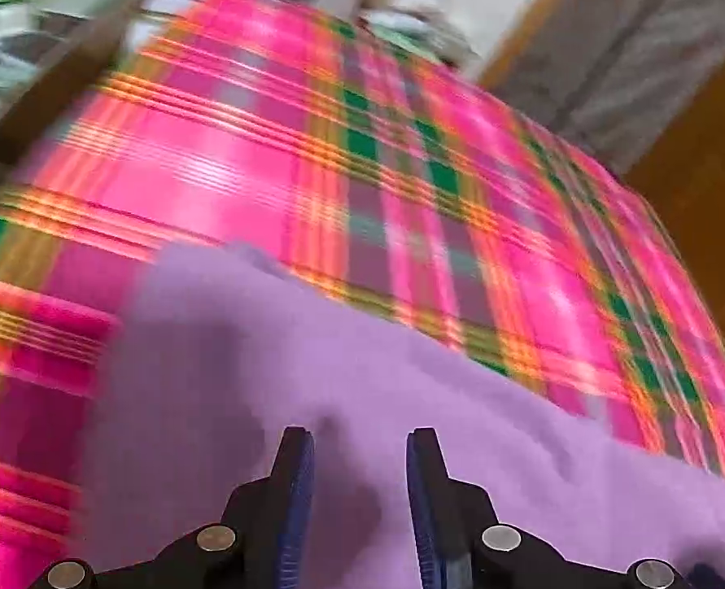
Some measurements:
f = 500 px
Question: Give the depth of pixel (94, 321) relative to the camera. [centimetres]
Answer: 19.0 centimetres

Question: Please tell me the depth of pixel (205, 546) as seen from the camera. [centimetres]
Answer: 7.3 centimetres

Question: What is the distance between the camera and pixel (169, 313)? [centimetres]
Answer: 19.2 centimetres

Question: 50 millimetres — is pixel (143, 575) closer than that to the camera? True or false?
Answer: false

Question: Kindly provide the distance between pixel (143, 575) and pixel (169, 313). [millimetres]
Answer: 135 millimetres

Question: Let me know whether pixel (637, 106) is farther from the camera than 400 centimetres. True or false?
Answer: false

